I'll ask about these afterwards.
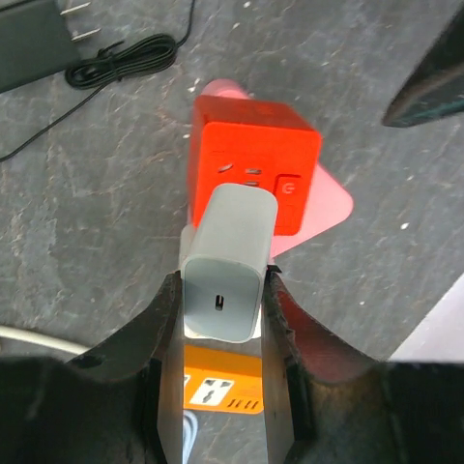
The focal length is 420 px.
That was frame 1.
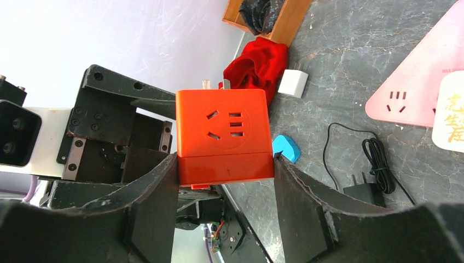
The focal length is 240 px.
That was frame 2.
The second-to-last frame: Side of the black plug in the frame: left.
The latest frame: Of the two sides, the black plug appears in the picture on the right.
